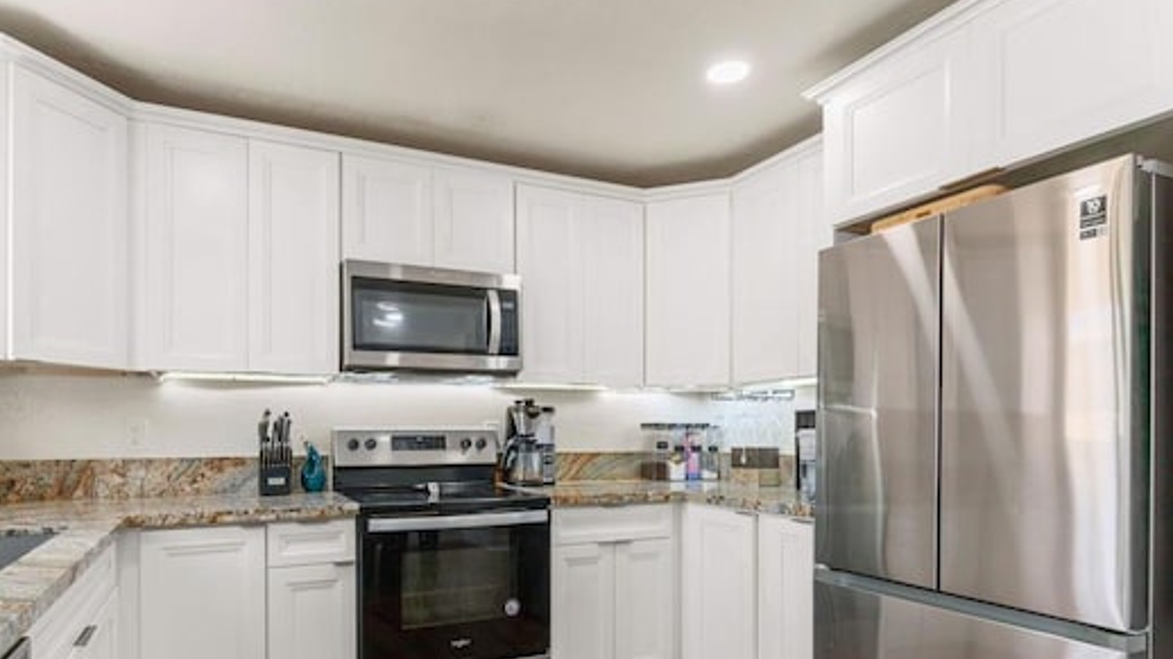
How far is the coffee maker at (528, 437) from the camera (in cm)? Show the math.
Edges: (529, 399), (527, 486)
Real size: about 40.3 cm
Size in the image = sqrt((529 - 527)^2 + (486 - 399)^2) = 87 px
Focal length: about 710 px
Distance = focal length * real size / size in the image = 710 * 40.3 / 87 = 328.9 cm
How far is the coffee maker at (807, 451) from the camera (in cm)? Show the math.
Edges: (806, 409), (806, 502)
Real size: about 37.8 cm
Size in the image = 502 - 409 = 93 px
Distance = focal length * real size / size in the image = 710 * 37.8 / 93 = 288.6 cm
